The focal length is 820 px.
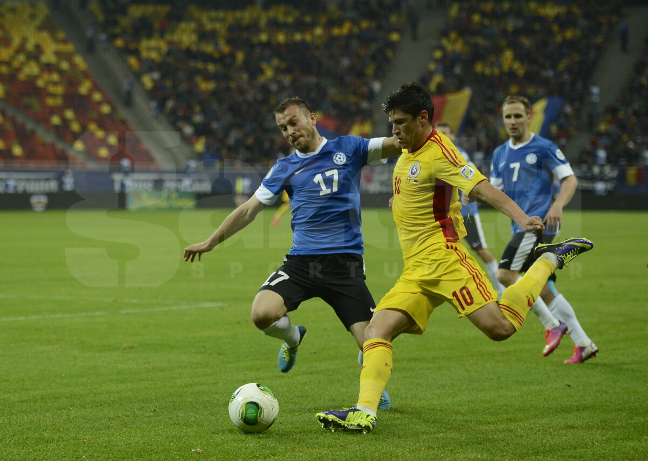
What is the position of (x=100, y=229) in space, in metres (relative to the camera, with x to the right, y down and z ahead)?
(-7.22, -0.04, 26.36)

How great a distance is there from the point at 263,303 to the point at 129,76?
42.0 m

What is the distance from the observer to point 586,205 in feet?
113

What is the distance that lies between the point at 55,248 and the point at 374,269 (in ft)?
28.1

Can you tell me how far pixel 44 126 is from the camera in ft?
127

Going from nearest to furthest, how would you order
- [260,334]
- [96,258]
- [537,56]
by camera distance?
[260,334] < [96,258] < [537,56]

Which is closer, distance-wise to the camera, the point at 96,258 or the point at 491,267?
the point at 491,267

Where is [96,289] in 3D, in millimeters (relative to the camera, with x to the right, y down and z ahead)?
(-3608, 931, 12961)

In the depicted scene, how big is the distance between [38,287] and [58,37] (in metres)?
35.7

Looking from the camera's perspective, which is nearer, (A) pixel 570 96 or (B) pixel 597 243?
(B) pixel 597 243

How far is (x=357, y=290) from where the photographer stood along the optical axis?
6020mm

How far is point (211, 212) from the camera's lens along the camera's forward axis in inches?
1345

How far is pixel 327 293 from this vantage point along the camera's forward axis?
6105 millimetres

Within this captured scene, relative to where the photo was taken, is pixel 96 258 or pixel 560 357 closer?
pixel 560 357

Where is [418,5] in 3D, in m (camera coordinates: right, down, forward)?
(5.77, -13.68, 49.62)

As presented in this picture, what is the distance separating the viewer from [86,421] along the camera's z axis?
17.6 feet

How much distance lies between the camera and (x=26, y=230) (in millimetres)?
24766

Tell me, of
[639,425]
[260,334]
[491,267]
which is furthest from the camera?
[491,267]

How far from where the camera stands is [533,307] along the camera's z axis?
26.6ft

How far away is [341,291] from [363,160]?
105cm

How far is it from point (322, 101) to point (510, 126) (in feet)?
119

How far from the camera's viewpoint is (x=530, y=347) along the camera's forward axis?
8219 mm

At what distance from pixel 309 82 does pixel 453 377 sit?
128 feet
